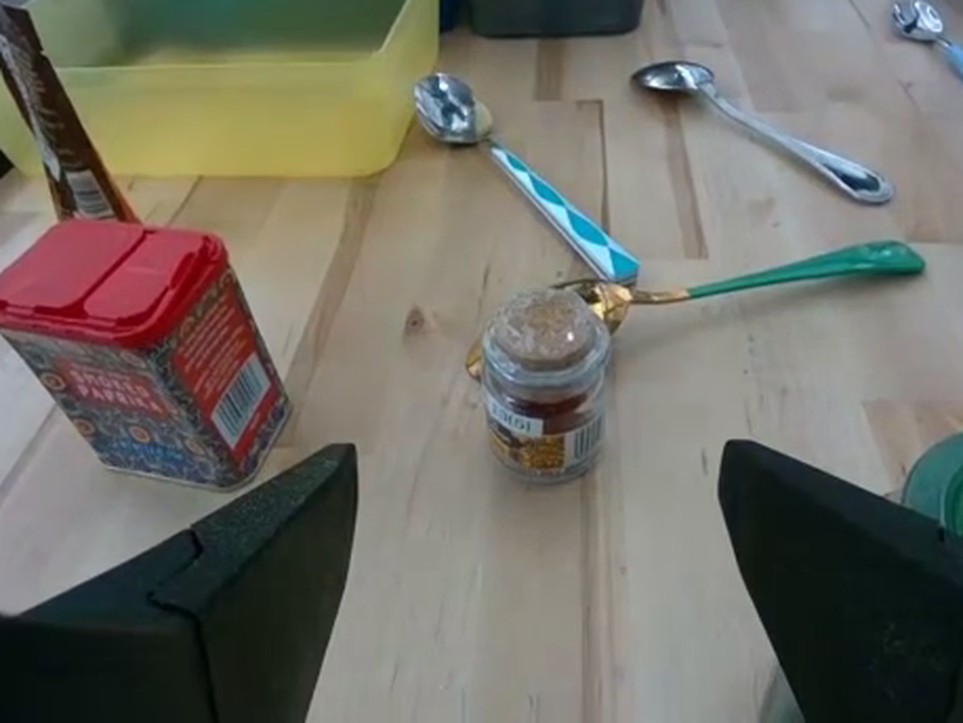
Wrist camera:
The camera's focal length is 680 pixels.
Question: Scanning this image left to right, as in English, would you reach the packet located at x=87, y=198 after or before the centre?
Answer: Before

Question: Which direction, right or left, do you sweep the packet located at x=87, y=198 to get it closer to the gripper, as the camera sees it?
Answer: Right

